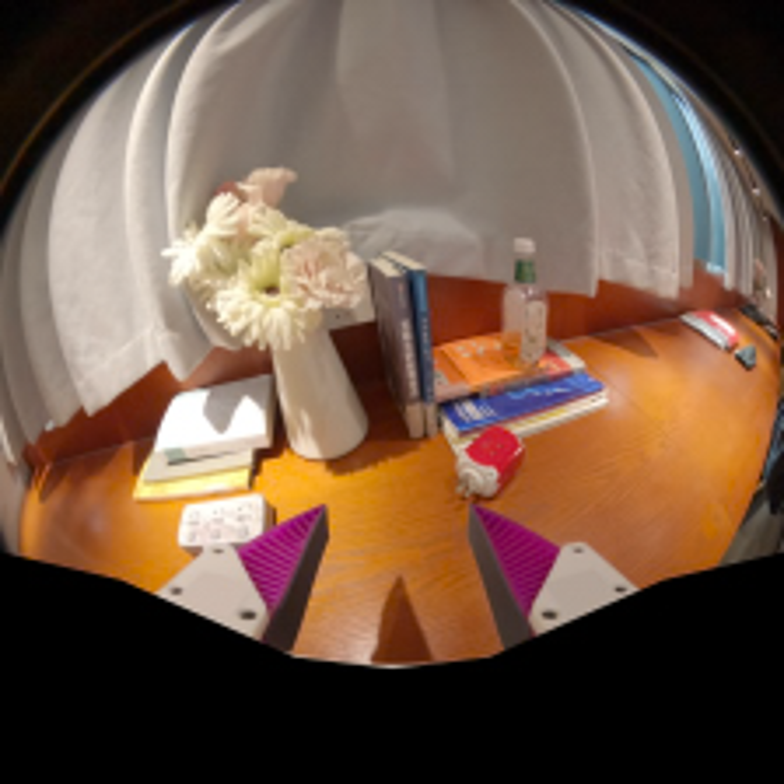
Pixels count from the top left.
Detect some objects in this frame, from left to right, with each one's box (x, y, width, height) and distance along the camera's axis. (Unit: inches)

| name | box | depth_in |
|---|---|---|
| yellow book | [133, 466, 119, 34] | 15.5 |
| white book | [140, 448, 116, 35] | 16.0 |
| white book | [154, 374, 122, 88] | 17.5 |
| flower bouquet | [164, 168, 204, 290] | 10.6 |
| white power strip | [178, 494, 95, 59] | 12.5 |
| white vase | [273, 326, 95, 132] | 15.8 |
| upright book | [368, 256, 56, 182] | 13.0 |
| blue book | [385, 252, 53, 186] | 12.3 |
| orange book | [434, 332, 150, 70] | 19.3 |
| blue book | [441, 371, 165, 63] | 17.1 |
| white book | [441, 392, 168, 60] | 16.4 |
| red and white object | [455, 427, 70, 70] | 12.7 |
| clear glass bottle | [500, 238, 50, 133] | 15.8 |

